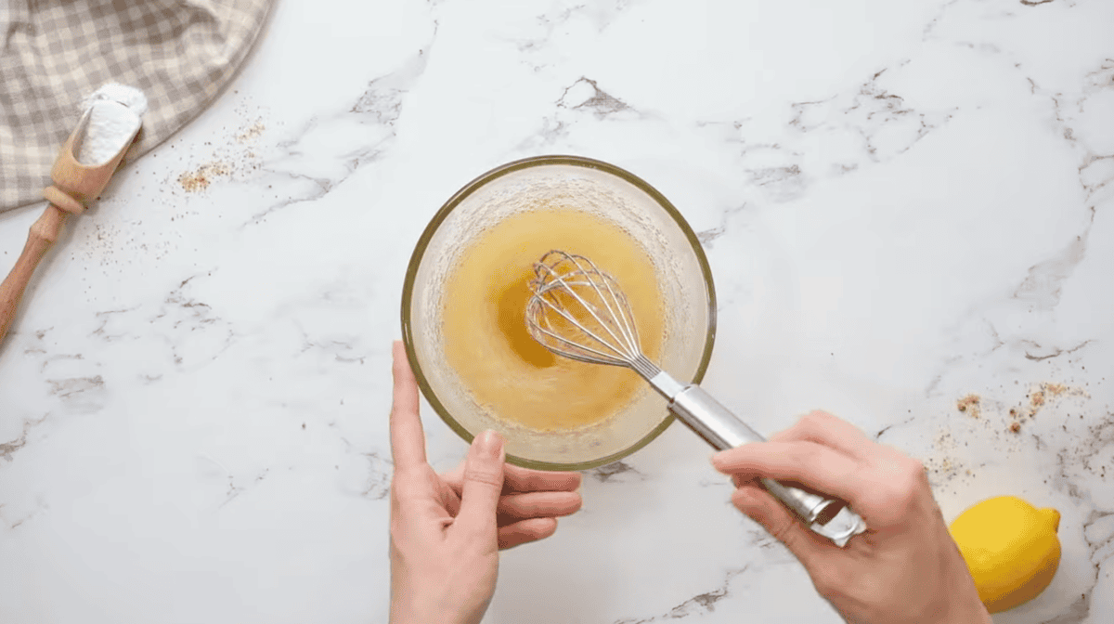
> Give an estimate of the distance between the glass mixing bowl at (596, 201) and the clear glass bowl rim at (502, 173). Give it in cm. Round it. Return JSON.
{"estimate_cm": 6}
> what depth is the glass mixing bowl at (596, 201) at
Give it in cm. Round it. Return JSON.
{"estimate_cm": 52}
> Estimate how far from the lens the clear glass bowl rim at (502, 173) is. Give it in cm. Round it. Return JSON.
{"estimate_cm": 48}
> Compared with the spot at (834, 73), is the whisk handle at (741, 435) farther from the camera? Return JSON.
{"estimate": false}
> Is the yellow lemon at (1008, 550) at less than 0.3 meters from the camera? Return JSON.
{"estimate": false}
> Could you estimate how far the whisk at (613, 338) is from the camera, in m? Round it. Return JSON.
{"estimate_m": 0.52}
